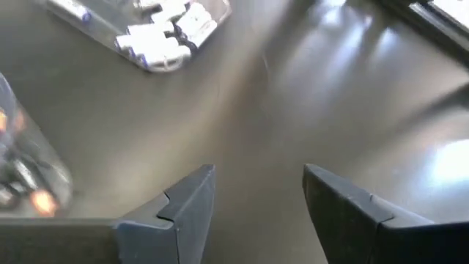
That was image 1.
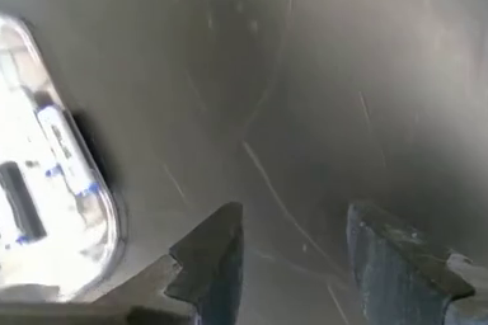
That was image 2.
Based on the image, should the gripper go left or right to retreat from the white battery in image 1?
Right

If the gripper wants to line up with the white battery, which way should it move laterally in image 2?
Left

